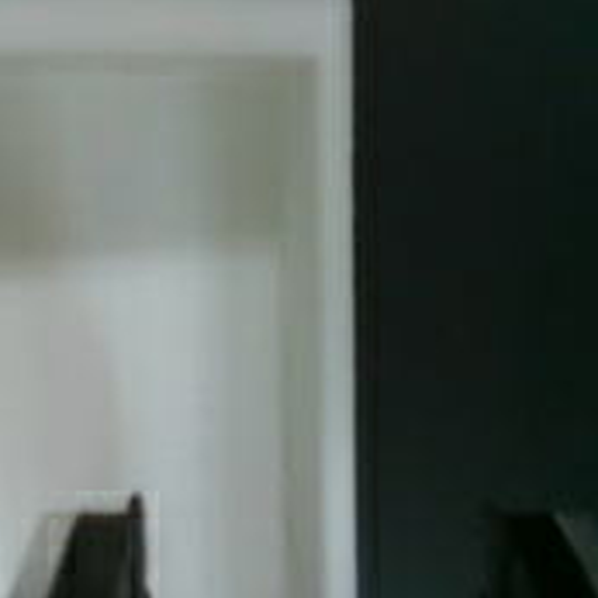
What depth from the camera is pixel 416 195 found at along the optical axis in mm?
198

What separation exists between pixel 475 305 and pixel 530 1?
66mm

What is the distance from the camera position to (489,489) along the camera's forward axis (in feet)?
0.705

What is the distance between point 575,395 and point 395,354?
7.7cm

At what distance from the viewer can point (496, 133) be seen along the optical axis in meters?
0.204

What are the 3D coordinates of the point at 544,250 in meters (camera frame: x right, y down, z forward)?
(0.094, -0.011, 0.213)

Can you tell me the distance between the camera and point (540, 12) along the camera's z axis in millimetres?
206

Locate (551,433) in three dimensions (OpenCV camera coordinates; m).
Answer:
(0.098, 0.030, 0.220)

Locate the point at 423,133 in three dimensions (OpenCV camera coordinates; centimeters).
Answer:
(4.5, -3.4, 19.7)

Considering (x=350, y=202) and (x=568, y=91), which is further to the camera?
(x=568, y=91)

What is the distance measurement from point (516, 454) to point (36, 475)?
0.568ft

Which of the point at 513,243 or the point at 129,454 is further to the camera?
the point at 513,243

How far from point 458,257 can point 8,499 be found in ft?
0.524

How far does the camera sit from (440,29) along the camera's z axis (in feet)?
0.643

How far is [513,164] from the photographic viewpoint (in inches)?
8.16

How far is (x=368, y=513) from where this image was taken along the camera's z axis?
0.203 metres

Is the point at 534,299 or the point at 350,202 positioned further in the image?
the point at 534,299

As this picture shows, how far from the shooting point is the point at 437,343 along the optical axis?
205mm

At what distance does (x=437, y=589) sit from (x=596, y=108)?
120 millimetres

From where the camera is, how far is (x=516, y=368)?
8.43 inches
